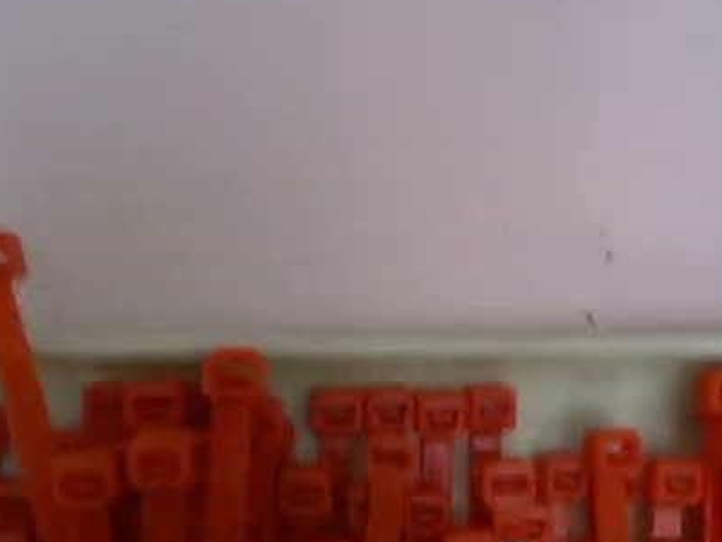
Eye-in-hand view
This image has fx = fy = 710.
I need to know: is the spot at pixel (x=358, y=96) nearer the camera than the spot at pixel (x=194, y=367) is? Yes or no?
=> No
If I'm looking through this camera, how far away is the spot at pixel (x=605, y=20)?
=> 15.0cm
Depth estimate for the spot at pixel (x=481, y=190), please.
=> 14.1cm
